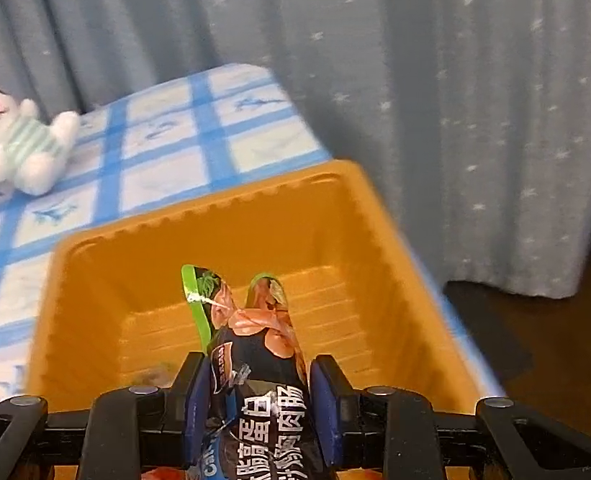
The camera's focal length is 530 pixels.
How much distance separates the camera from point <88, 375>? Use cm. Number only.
30.3

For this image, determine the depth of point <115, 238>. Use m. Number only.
0.351

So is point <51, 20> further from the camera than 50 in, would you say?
No.

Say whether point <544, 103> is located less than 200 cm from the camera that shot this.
Yes.

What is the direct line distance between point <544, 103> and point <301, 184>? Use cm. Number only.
80.0

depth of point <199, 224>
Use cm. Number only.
35.7

